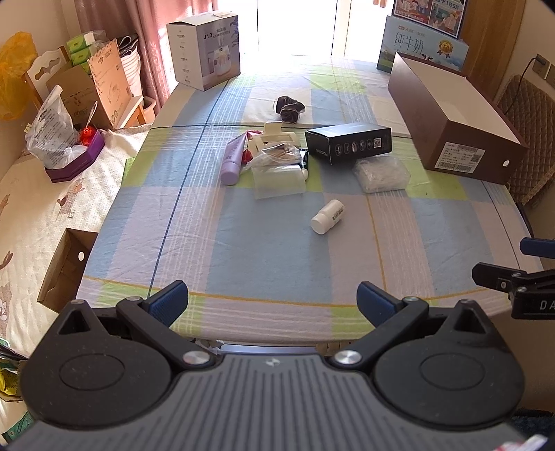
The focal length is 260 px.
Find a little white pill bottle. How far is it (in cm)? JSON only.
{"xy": [327, 218], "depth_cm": 32.1}
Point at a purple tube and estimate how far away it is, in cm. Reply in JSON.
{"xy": [233, 160], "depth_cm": 38.0}
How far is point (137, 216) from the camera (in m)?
0.349
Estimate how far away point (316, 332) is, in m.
0.259
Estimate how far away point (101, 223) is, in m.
0.665
